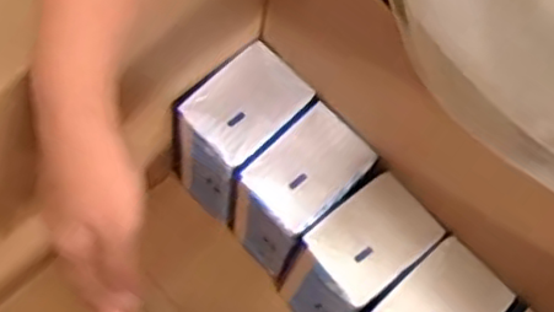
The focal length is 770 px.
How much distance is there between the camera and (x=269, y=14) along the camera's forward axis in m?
0.547

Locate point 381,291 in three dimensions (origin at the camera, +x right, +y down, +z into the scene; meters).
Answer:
(0.072, 0.093, 0.529)

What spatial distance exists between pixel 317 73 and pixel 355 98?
3.4cm

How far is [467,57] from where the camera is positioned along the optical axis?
0.821 feet

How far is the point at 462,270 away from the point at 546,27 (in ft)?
1.187

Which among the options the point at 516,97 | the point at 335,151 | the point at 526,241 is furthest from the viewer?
the point at 335,151

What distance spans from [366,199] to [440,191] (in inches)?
2.05

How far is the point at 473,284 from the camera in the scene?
21.15 inches

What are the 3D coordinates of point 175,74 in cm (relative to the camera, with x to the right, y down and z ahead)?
(-7.2, -5.7, 54.1)

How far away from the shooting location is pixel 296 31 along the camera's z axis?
542mm

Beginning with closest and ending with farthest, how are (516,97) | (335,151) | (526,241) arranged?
1. (516,97)
2. (526,241)
3. (335,151)

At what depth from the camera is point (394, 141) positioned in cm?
54.9

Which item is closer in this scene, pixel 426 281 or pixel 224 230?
pixel 426 281

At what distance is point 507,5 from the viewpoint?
20.8cm

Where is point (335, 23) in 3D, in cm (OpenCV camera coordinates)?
(3.9, -8.7, 50.8)

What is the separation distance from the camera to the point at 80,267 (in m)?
0.394

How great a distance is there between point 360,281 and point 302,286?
0.234ft

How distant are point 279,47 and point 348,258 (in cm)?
16.3

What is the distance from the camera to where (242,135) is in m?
0.558

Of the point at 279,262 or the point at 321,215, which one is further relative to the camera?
the point at 279,262

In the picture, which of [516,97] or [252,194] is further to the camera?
[252,194]

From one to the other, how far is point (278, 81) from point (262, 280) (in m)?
0.184

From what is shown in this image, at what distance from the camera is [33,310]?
2.042 feet
